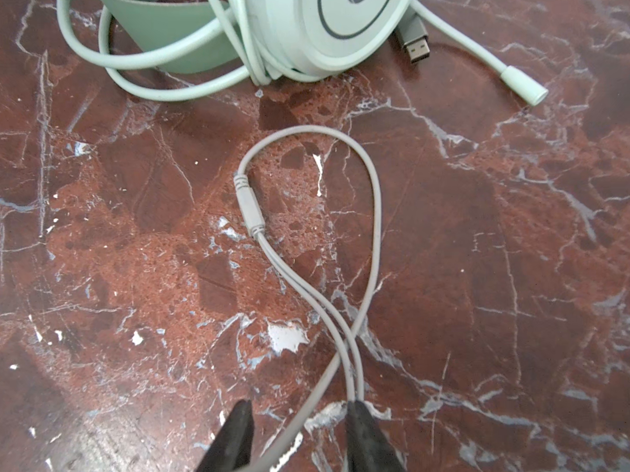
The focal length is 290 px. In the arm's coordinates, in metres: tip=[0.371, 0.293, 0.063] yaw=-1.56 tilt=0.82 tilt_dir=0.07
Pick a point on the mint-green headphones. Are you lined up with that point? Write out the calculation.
Mint-green headphones: pixel (296, 27)
Where the gripper would land if it went straight down: (298, 396)
Offset right in the image ≈ 0.003 m
Offset up in the image ≈ 0.160 m
Image right, in the arm's axes = (cos(yaw), sin(yaw)) = (cos(-1.56), sin(-1.56)) = (0.011, -1.000)
Image up, in the arm's axes = (-sin(yaw), cos(yaw)) = (1.000, 0.011)
Move = offset right * image right + offset up * image up = 0.003 * (0.011, -1.000) + 0.160 * (1.000, 0.011) = (0.160, -0.001) m
New position = tip + move = (0.371, 0.293) + (0.160, -0.001) = (0.531, 0.292) m
Distance to move = sqrt(0.160^2 + (-0.001)^2) = 0.160 m
Lined up (within 0.02 m)? 0.160 >= 0.02, so no
